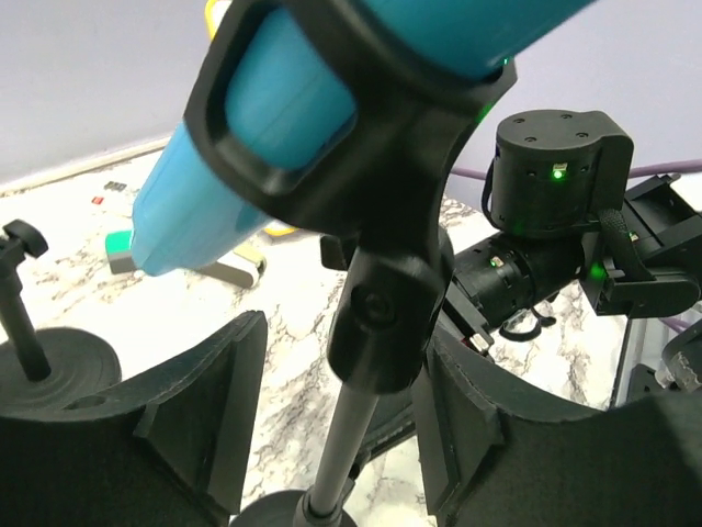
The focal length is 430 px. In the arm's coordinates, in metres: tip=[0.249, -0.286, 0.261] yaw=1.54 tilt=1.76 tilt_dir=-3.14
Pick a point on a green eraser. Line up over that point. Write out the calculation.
Green eraser: pixel (117, 242)
Spot straight below the gripper: below the picture
Gap right in the picture ≈ -0.219 m
Gap up in the picture ≈ 0.284 m
Picture right, in the arm's axes = (cos(yaw), sin(yaw)) = (cos(1.54), sin(1.54)) = (0.031, 1.000)
Picture up, in the arm's axes = (-sin(yaw), cos(yaw)) = (-1.000, 0.031)
Move = gap right × picture right + gap up × picture up = -0.219 × (0.031, 1.000) + 0.284 × (-1.000, 0.031) = (-0.291, -0.210) m
New position = tip + move = (0.249, -0.286) + (-0.291, -0.210) = (-0.042, -0.496) m
Distance to move = √((-0.291)² + (-0.210)²) = 0.359 m
Lined up already (within 0.02 m)? 0.359 ≥ 0.02, so no
